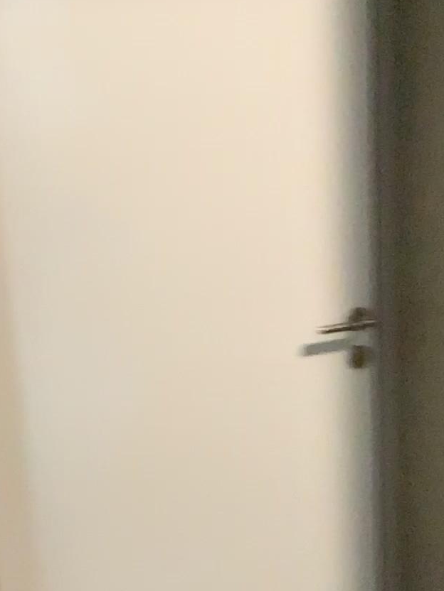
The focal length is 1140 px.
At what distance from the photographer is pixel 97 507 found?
89.7 inches

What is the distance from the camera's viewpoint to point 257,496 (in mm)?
2414

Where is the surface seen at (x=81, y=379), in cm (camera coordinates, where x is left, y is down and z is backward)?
(28, 17, -222)

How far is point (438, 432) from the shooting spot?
96.5 inches

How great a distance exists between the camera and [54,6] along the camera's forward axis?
208cm

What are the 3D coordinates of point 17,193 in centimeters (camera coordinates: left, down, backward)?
(38, -19, -211)

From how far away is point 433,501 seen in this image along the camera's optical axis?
250 cm

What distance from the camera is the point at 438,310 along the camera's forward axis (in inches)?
94.6

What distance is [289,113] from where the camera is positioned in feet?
7.53

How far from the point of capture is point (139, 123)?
7.16 feet

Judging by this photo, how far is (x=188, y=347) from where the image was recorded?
230cm

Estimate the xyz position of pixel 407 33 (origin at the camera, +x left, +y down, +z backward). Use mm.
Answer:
(-370, -526, -2362)
